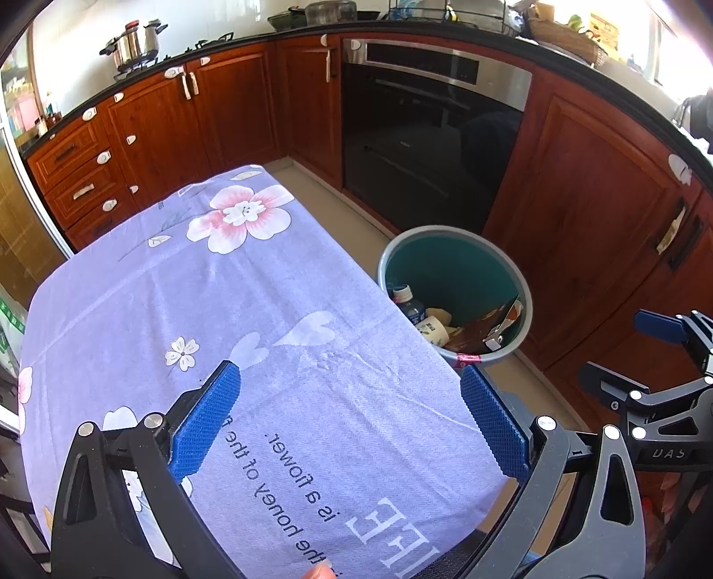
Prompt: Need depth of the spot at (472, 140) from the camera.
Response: Approximately 0.489 m

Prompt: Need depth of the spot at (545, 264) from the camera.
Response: Approximately 0.484 m

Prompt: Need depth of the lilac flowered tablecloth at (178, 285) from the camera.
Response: Approximately 0.284 m

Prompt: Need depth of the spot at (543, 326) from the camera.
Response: Approximately 0.551 m

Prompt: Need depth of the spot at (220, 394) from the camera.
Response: Approximately 0.091 m

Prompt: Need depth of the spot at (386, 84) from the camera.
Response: Approximately 0.584 m

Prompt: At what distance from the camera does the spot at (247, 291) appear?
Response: Approximately 0.279 m

